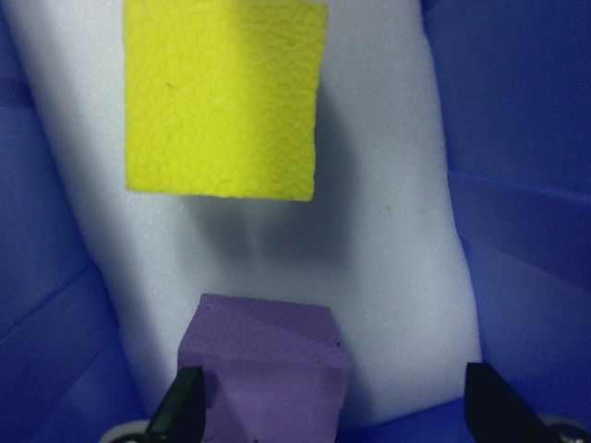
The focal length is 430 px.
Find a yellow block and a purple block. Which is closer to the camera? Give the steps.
Yellow block: at (223, 97), depth ≈ 12.8 cm
Purple block: at (269, 370), depth ≈ 15.4 cm
Comparison: 12.8 < 15.4
Answer: yellow block
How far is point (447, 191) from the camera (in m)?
0.206
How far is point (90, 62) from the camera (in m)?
0.183
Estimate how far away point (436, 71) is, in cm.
19.2
